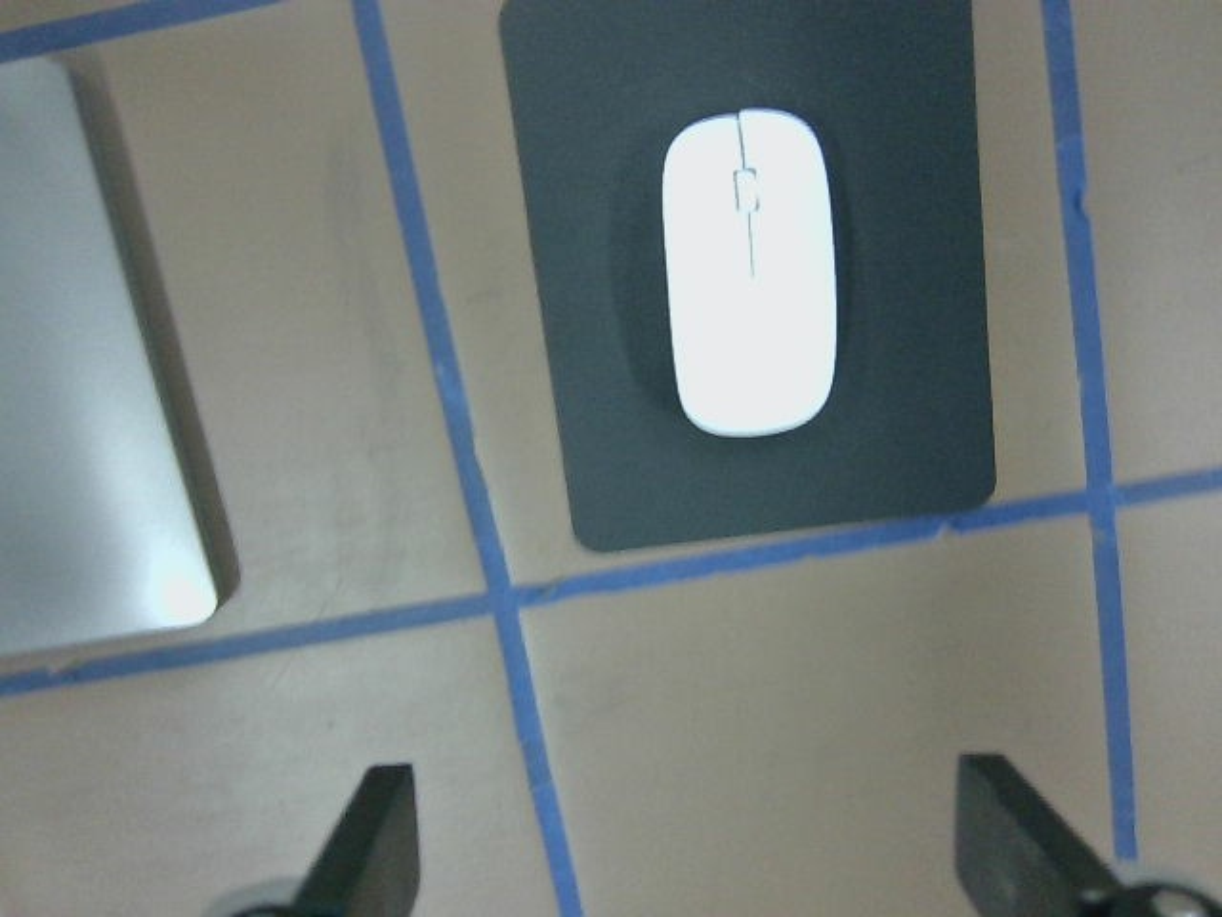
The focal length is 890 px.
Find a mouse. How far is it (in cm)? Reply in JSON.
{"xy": [749, 243], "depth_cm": 30.5}
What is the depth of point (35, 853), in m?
0.380
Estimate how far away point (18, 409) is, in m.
0.333
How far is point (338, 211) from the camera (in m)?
0.325
